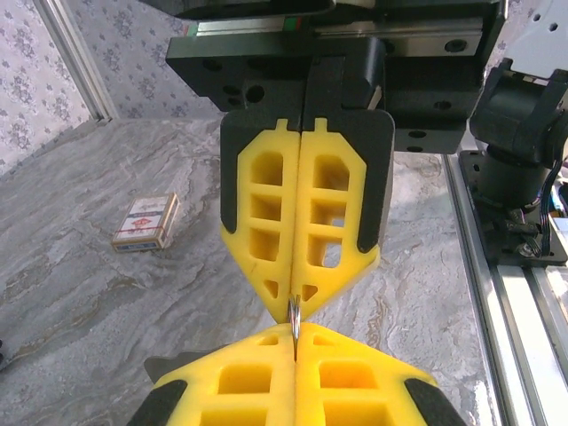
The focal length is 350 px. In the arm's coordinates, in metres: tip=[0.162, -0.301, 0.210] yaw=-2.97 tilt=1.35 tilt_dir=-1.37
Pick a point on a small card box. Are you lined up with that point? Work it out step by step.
Small card box: at (146, 222)
Where the gripper would land, going straight down: below the image
Gap right in the image ~ -0.199 m
Gap up in the image ~ 0.272 m
Image right, in the arm's axes = (cos(yaw), sin(yaw)) = (cos(-2.97), sin(-2.97)) = (-0.985, -0.171)
Image up, in the arm's axes = (-sin(yaw), cos(yaw)) = (0.171, -0.985)
Move = gap right * image right + gap up * image up = -0.199 * (-0.985, -0.171) + 0.272 * (0.171, -0.985) = (0.243, -0.234) m
Target = tip + move = (0.162, -0.301) + (0.243, -0.234) = (0.405, -0.535) m
Length of the move = sqrt(0.243**2 + (-0.234)**2) = 0.337 m
Lined up (within 0.02 m)? 0.337 >= 0.02, so no
